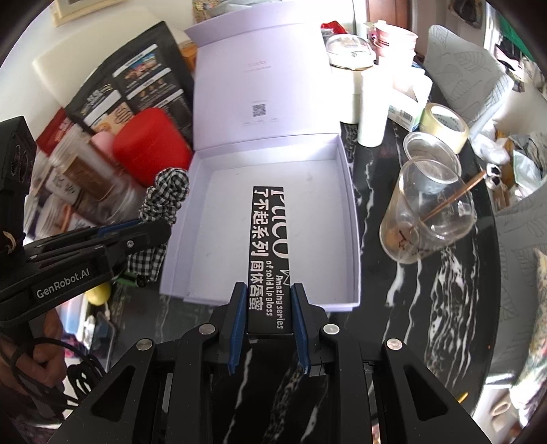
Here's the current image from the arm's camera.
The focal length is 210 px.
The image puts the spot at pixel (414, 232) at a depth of 15.2 centimetres.
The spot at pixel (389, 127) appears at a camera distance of 31.4 centimetres.
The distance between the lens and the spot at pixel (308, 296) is 23.8 centimetres.
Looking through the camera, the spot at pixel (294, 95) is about 25.2 centimetres away.
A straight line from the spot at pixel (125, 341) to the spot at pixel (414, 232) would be 43.2 centimetres long.
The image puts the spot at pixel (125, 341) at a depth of 26.6 centimetres.
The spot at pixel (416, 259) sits 20.1 centimetres from the camera.
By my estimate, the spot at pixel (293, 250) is 26.3 centimetres from the camera.
